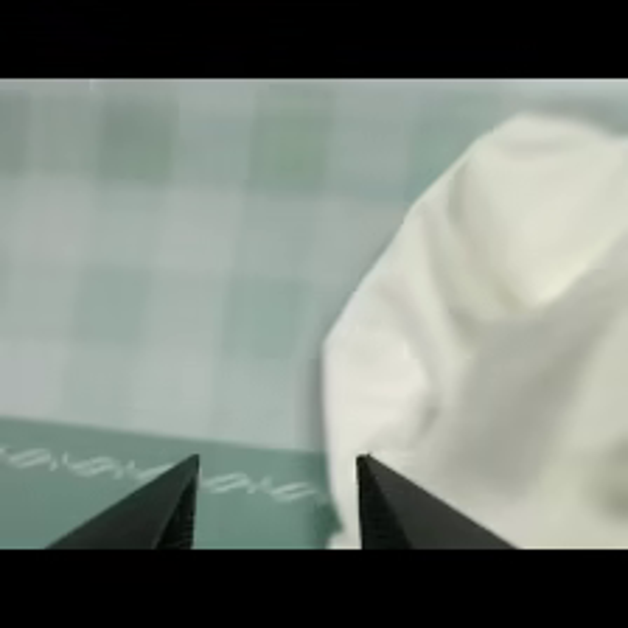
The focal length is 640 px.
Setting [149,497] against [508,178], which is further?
[508,178]

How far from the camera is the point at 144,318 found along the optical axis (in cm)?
32.2

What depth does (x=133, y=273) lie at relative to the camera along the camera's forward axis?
0.322m

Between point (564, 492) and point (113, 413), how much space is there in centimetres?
22.0

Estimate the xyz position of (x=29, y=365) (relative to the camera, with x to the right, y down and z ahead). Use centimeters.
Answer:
(-12.3, 0.9, 32.6)

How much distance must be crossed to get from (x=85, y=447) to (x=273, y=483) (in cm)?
9.6

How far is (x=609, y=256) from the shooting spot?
0.299 meters

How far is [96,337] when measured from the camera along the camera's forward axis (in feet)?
1.061

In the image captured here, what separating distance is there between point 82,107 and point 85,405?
14.9cm

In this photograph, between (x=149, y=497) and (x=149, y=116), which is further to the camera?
(x=149, y=116)

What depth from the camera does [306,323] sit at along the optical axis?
0.316 m

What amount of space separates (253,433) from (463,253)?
13.4 centimetres

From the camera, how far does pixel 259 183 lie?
31.4cm

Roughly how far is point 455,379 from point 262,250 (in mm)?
113

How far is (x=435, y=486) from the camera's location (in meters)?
0.309

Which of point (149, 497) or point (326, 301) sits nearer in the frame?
point (149, 497)

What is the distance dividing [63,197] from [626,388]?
28.6cm

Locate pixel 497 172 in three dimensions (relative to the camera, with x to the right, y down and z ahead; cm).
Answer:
(10.6, -8.4, 30.4)

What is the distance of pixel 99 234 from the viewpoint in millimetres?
323

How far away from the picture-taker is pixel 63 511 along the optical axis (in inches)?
12.68

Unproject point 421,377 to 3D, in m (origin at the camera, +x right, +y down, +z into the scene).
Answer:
(0.072, 0.014, 0.310)
